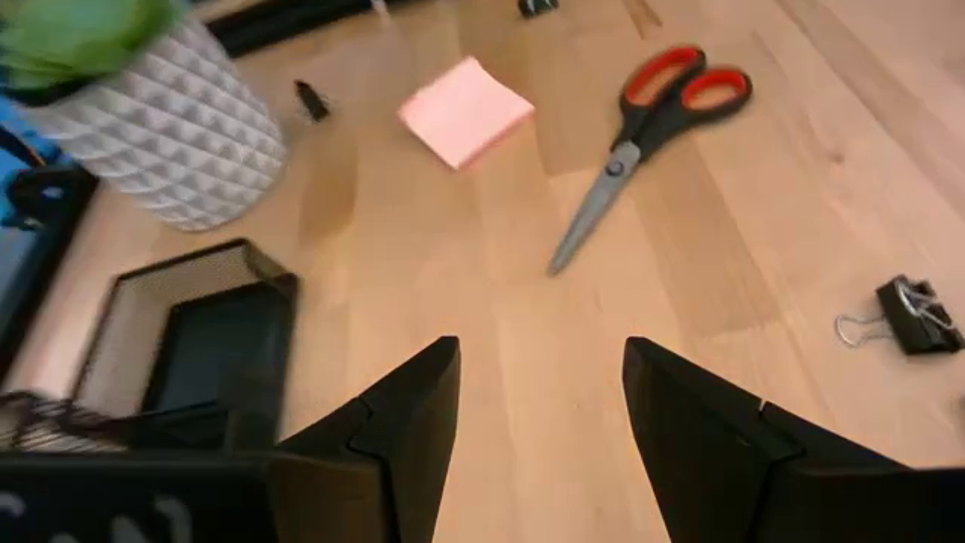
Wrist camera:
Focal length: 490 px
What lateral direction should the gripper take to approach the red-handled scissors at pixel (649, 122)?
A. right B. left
A
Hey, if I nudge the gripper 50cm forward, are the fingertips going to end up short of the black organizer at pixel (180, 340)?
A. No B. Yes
A
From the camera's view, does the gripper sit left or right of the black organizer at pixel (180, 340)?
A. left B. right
B
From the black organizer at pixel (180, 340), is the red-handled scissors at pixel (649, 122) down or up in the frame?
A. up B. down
A
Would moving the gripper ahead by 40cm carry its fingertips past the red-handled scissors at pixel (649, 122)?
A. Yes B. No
A
